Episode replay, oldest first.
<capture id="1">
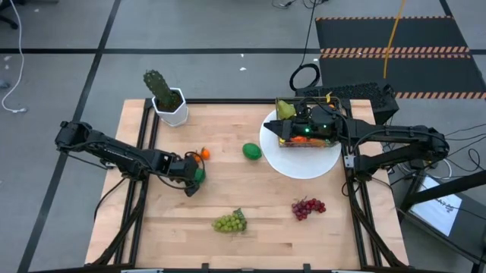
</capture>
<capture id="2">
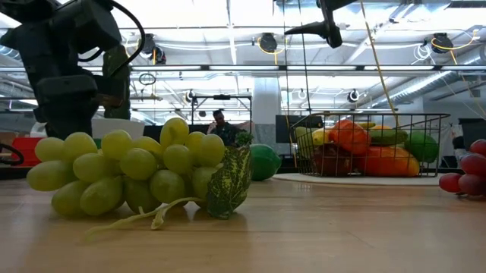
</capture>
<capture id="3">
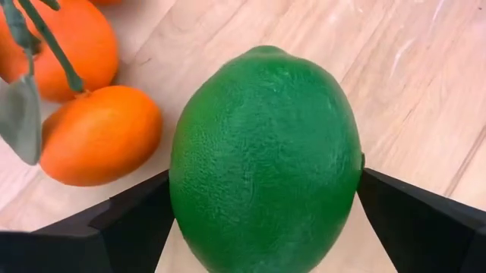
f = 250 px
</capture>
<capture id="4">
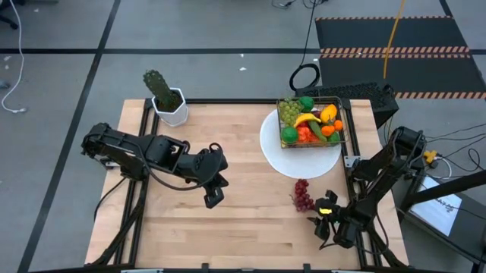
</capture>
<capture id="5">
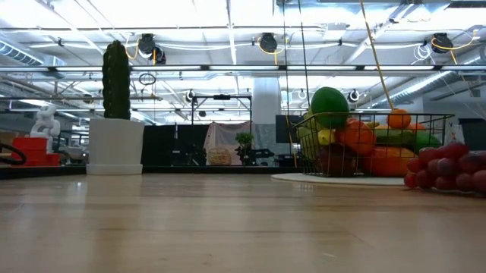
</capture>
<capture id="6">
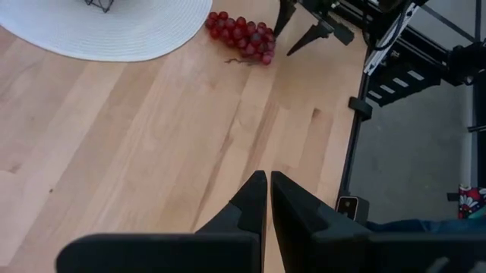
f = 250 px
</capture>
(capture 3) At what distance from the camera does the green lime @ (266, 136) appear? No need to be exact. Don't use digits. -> Seventy-two millimetres
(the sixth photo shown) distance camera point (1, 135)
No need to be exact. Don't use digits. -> Three hundred thirteen millimetres
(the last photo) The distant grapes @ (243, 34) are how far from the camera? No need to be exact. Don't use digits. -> Four hundred thirty-four millimetres
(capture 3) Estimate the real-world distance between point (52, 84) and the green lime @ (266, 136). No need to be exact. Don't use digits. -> Seventy-seven millimetres
